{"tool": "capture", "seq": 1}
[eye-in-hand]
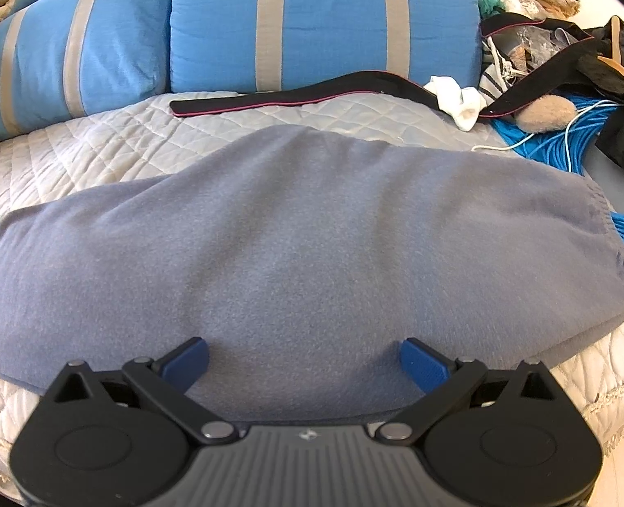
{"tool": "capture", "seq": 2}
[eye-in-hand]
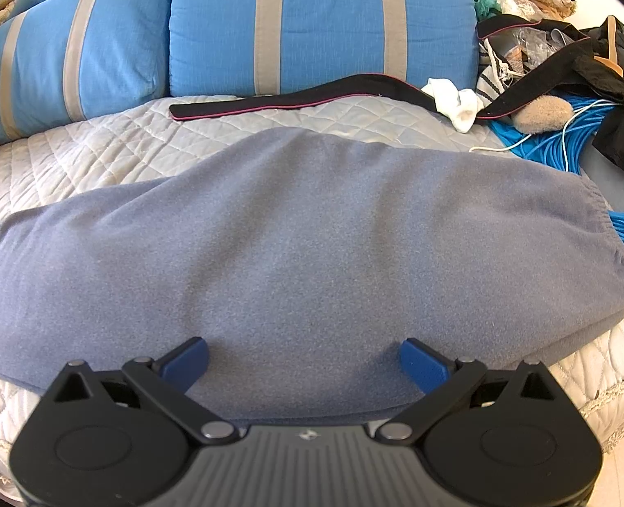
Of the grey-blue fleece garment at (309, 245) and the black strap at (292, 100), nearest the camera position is the grey-blue fleece garment.
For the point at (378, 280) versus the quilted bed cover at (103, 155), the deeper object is the quilted bed cover at (103, 155).
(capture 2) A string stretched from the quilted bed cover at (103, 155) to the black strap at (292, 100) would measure 284 mm.
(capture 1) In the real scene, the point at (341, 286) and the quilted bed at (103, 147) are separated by 356 mm, point to point.
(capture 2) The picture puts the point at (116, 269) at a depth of 143 mm.
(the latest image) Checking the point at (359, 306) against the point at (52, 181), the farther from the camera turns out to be the point at (52, 181).
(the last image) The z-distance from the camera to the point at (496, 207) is 197 mm.
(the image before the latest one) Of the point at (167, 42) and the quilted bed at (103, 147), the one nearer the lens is the quilted bed at (103, 147).
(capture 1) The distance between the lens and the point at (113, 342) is 113 mm.
